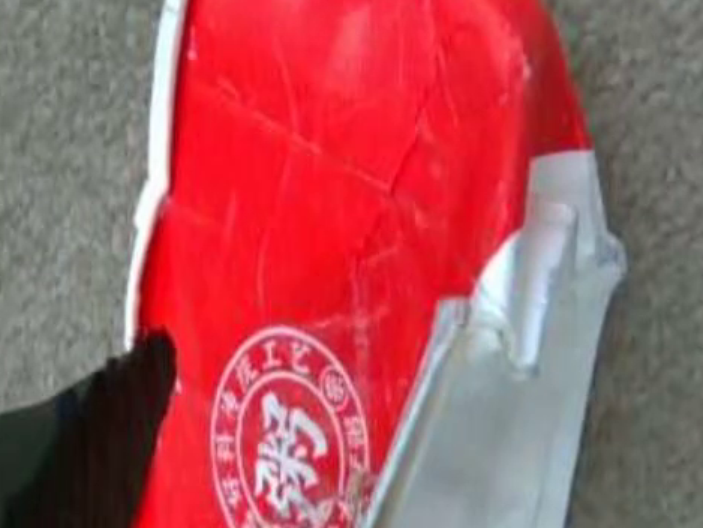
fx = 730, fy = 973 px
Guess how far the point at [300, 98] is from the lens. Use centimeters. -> The camera is 13.8 cm from the point at [300, 98].
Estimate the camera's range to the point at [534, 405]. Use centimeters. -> About 13.1 cm from the camera.
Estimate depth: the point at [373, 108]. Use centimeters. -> Close to 12.9 cm.
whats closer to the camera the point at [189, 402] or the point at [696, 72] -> Closer: the point at [696, 72]
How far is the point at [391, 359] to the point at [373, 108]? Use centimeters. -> Roughly 3.3 cm in a straight line.
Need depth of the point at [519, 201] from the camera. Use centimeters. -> 10.9 cm, roughly.
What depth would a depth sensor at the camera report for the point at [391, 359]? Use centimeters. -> Its depth is about 12.9 cm.
